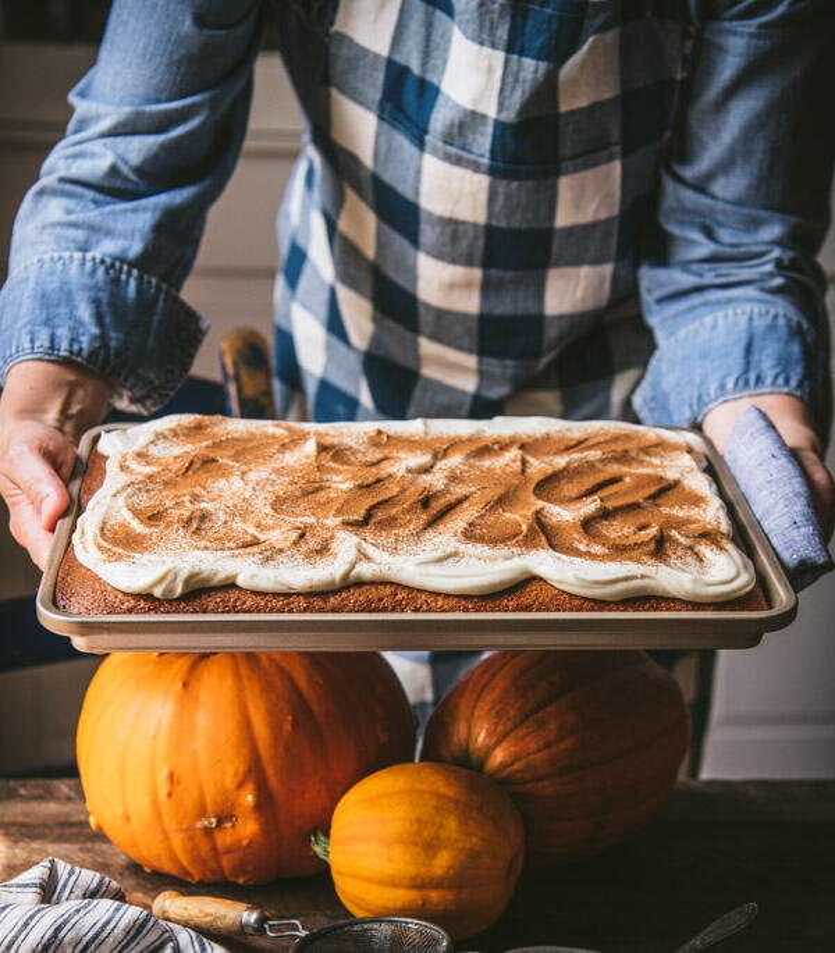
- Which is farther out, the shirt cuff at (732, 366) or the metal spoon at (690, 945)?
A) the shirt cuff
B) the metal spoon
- A
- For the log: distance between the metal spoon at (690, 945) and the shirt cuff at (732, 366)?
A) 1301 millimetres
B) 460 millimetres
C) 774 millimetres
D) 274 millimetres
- B
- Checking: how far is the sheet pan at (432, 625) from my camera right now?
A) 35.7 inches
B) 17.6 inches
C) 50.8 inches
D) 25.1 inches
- A
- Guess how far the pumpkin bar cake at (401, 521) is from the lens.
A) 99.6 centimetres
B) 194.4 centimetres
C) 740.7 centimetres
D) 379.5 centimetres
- A
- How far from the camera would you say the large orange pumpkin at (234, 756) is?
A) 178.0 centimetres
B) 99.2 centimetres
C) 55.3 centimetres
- B
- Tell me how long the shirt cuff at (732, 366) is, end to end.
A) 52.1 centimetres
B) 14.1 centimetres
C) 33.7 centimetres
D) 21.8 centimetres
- B
